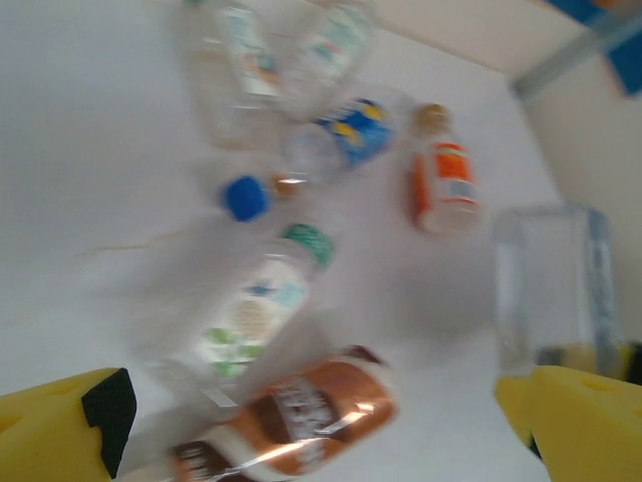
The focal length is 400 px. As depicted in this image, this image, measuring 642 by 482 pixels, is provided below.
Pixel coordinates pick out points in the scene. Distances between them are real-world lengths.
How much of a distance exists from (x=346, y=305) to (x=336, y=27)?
25.0 centimetres

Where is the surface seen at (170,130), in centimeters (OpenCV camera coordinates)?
(-11.6, -8.4, 29.9)

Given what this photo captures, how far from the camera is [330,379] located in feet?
0.786

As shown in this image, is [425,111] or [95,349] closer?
[95,349]

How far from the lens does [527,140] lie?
674 mm

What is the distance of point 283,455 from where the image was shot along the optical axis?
0.210m

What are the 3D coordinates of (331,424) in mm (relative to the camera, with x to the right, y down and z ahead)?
(6, 105, 224)

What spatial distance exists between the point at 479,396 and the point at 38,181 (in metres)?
0.407

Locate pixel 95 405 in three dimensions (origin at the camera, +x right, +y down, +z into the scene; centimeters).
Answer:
(-4.7, 3.4, 8.1)

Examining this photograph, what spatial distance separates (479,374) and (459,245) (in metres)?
0.142

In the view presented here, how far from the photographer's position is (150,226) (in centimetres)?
26.6

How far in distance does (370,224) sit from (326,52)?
6.25 inches

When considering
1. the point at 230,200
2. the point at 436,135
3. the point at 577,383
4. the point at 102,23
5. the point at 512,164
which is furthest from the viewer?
the point at 512,164

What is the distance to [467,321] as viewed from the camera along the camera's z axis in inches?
16.38

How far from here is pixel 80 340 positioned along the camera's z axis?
22.1cm

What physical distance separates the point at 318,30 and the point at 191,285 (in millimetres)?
241

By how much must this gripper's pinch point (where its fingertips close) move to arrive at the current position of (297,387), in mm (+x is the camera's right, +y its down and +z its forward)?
(-16, 52, 141)

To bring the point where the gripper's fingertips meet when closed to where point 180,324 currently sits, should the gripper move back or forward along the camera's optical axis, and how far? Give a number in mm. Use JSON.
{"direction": "forward", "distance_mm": 123}

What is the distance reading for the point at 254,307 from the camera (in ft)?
0.730

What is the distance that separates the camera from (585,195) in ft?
2.291

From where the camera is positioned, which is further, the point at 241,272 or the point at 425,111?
the point at 425,111

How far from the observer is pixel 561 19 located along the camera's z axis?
0.619 metres

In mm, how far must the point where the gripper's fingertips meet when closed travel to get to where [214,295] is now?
144

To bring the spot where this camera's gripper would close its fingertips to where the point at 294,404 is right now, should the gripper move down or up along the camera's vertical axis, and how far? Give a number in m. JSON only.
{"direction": "down", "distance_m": 0.059}

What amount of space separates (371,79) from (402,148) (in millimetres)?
93

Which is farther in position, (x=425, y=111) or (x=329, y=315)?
(x=425, y=111)

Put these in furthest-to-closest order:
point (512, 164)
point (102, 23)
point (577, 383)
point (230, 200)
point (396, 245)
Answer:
point (512, 164) > point (396, 245) > point (102, 23) > point (230, 200) > point (577, 383)
